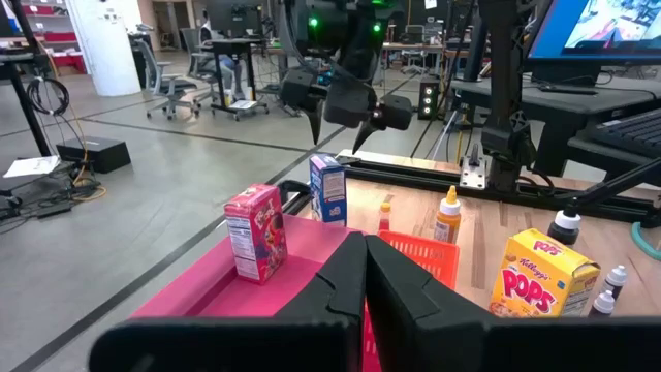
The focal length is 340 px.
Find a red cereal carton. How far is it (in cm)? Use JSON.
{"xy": [253, 210], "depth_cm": 41.6}
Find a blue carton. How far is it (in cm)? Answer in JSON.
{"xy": [326, 171], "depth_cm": 52.3}
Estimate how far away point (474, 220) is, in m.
0.62
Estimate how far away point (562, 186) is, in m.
0.72
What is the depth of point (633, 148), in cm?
72.3
